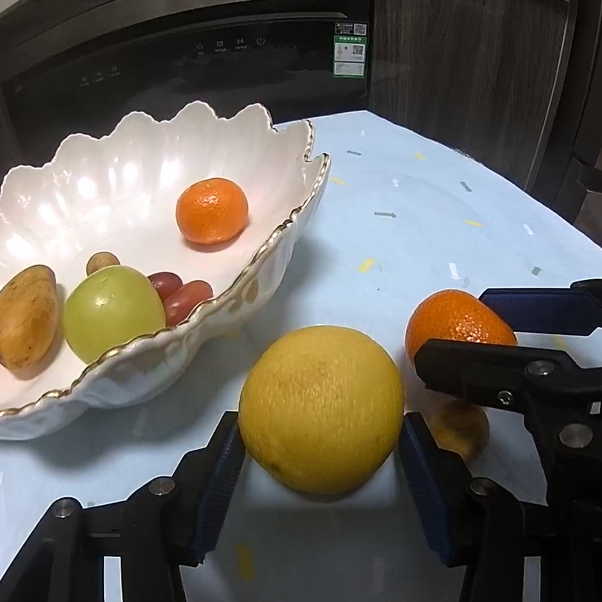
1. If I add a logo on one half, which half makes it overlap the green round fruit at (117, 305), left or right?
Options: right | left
left
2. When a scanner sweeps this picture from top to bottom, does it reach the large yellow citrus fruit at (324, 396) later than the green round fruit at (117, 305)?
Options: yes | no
yes
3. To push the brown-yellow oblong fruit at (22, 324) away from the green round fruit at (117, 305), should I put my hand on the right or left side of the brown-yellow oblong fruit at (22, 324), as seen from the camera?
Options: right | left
right
